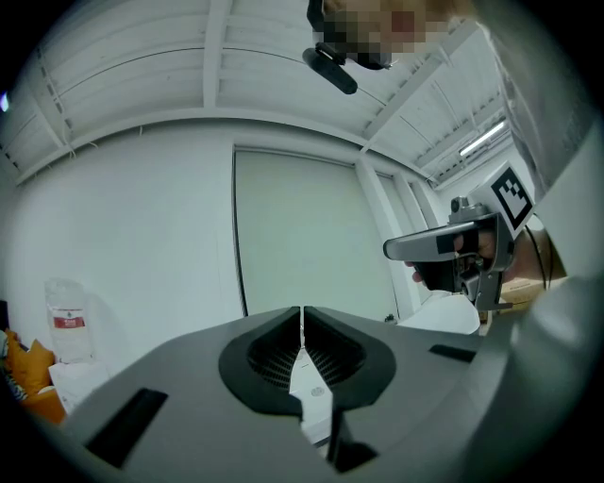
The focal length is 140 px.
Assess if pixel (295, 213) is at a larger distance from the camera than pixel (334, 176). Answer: no
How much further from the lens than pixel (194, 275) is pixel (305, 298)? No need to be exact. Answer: 35 cm
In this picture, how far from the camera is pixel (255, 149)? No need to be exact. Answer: 128 cm
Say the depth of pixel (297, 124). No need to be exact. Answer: 123 cm
